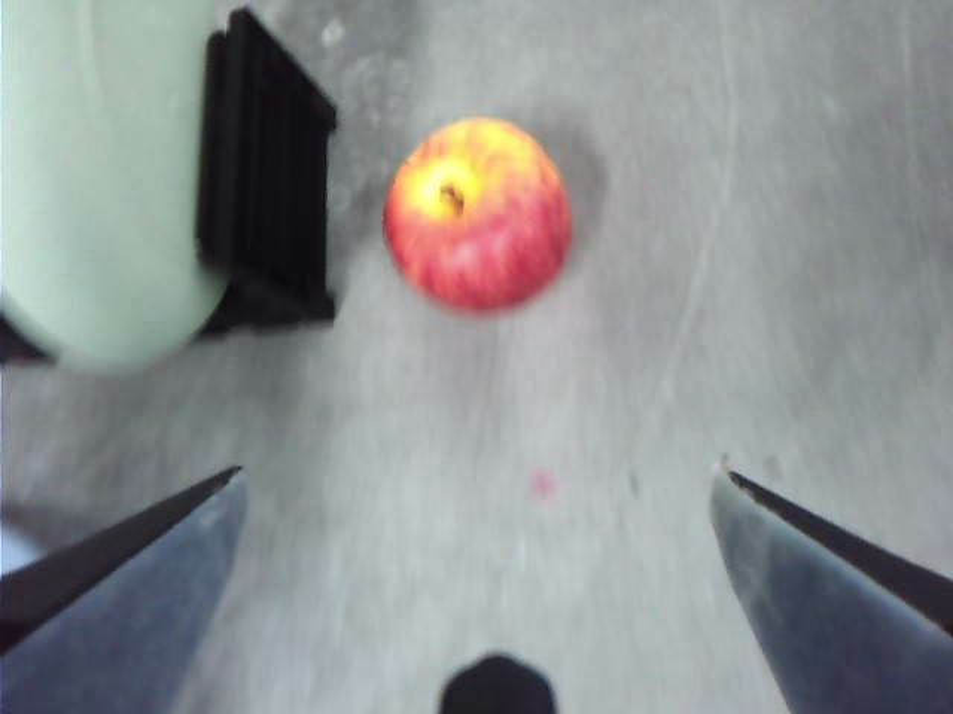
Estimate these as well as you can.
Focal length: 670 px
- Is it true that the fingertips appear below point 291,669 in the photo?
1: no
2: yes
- 1
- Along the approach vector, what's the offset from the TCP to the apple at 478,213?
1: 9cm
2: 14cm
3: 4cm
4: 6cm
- 2
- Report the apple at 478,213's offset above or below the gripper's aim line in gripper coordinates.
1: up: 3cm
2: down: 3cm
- 1
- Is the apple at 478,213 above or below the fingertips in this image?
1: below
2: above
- 2
